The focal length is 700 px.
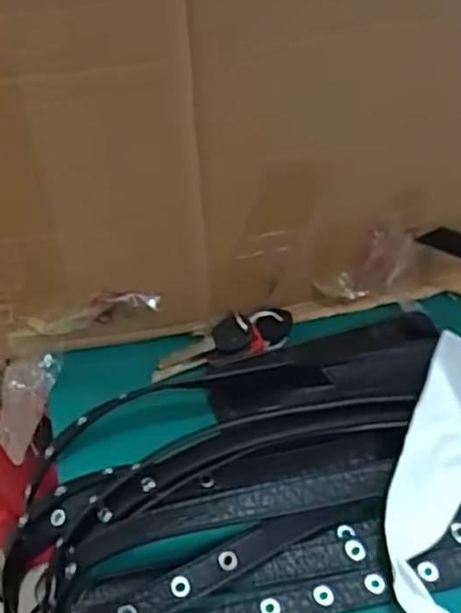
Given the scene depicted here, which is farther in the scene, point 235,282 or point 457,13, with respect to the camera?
point 235,282

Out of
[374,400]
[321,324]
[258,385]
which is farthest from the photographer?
[321,324]

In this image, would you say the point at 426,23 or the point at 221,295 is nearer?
the point at 426,23

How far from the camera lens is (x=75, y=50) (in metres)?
0.343

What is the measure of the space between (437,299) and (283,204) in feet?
0.527

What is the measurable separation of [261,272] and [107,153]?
143mm

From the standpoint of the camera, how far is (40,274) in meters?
0.454

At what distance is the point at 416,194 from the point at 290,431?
0.580 ft

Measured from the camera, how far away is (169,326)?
1.662ft

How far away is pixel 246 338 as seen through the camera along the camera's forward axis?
0.492 metres

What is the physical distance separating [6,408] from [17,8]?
0.915ft

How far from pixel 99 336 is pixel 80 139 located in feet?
0.527

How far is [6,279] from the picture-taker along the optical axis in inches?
17.80

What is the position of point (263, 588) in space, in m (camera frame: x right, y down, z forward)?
(0.018, 0.154, 0.373)

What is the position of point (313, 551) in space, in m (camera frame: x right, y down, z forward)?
(0.046, 0.138, 0.387)

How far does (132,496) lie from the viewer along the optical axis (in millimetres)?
386

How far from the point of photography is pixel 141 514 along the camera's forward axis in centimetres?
37.6

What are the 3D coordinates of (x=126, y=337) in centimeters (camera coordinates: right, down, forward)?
(-7.6, 2.3, 50.8)

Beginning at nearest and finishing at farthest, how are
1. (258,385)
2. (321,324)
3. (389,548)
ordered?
(389,548) < (258,385) < (321,324)

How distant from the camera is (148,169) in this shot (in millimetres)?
416

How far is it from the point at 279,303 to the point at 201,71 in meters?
0.195

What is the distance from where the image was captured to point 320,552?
1.269 feet

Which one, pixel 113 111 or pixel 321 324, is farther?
pixel 321 324
